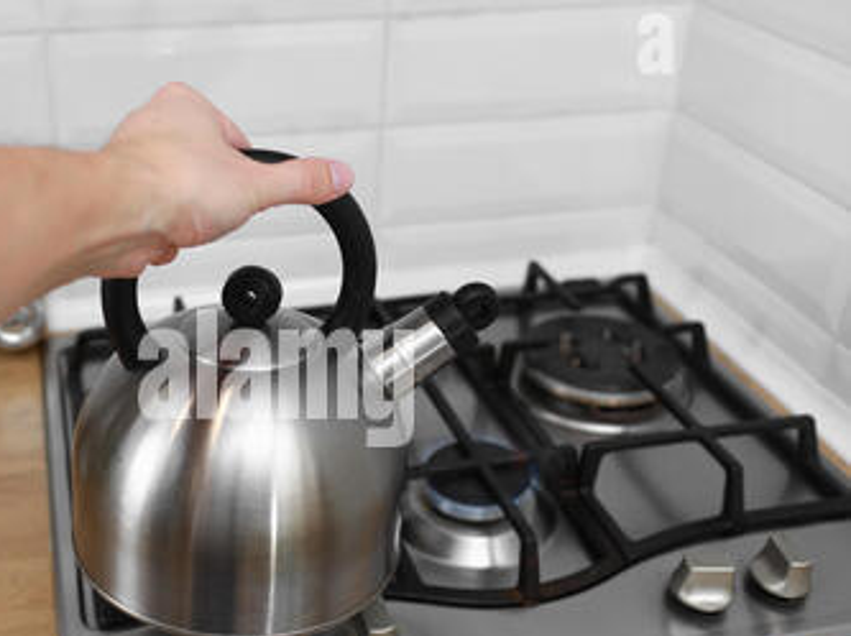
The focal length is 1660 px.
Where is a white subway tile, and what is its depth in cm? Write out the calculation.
Position in the image: (223, 75)
Opposite edges: (54, 77), (379, 72)
Span in pixels = sqrt((379 - 54)^2 + (77 - 72)^2) = 325 px
True span: about 25.8 cm
Depth = focal length * true span / span in pixels = 1660 * 25.8 / 325 = 131.8 cm
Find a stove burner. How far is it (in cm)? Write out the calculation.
Position in the image: (599, 374)
Opposite edges: (525, 369), (683, 376)
Span in pixels = sqrt((683 - 525)^2 + (376 - 369)^2) = 158 px
True span: about 12.3 cm
Depth = focal length * true span / span in pixels = 1660 * 12.3 / 158 = 129.2 cm
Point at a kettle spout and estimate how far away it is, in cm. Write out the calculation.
Position in the image: (430, 338)
Opposite edges: (376, 376), (494, 292)
Span in pixels = sqrt((494 - 376)^2 + (376 - 292)^2) = 145 px
True span: about 8.6 cm
Depth = focal length * true span / span in pixels = 1660 * 8.6 / 145 = 98.5 cm
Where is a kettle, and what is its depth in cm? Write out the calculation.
Position in the image: (256, 461)
Opposite edges: (129, 614), (374, 246)
Span in pixels = sqrt((374 - 129)^2 + (614 - 246)^2) = 442 px
True span: about 24.9 cm
Depth = focal length * true span / span in pixels = 1660 * 24.9 / 442 = 93.5 cm
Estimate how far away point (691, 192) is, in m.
1.444
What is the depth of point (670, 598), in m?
1.071
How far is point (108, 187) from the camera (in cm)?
85.2
